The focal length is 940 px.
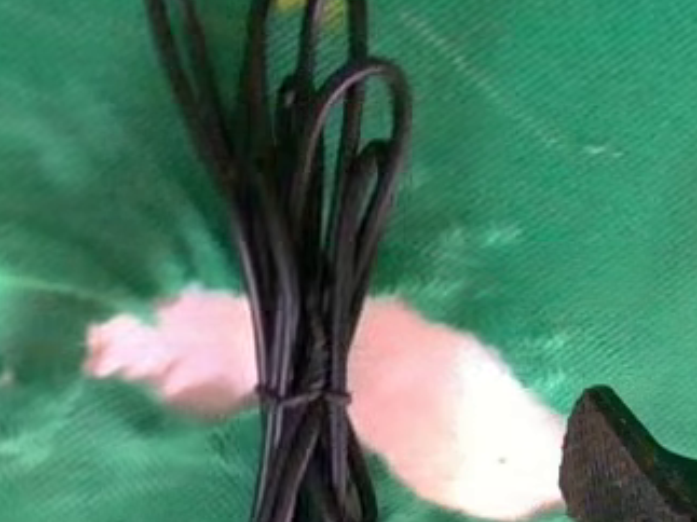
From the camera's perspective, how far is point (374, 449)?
17.9 centimetres

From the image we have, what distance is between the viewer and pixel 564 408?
7.40 inches

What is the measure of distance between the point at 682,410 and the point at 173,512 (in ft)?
0.33

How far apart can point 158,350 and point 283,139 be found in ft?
0.14

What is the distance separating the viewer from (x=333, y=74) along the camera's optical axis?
165 millimetres

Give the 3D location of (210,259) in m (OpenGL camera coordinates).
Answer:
(-0.025, 0.000, -0.167)

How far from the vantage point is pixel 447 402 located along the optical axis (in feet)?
0.60

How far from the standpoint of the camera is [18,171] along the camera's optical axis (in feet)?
0.52

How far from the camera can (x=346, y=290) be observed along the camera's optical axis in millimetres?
166

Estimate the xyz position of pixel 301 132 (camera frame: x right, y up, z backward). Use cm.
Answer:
(-0.9, 2.2, -16.3)

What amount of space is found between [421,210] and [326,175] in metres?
0.02

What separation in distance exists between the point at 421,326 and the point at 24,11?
0.09m

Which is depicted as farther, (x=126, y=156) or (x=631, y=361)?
(x=631, y=361)

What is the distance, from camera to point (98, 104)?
0.16 meters

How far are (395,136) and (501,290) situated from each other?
0.04 metres

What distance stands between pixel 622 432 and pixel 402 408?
5.0 cm

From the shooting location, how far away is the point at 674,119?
0.19 meters

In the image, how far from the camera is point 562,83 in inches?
7.15

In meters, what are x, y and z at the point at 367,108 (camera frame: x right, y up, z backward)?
(0.003, 0.026, -0.172)
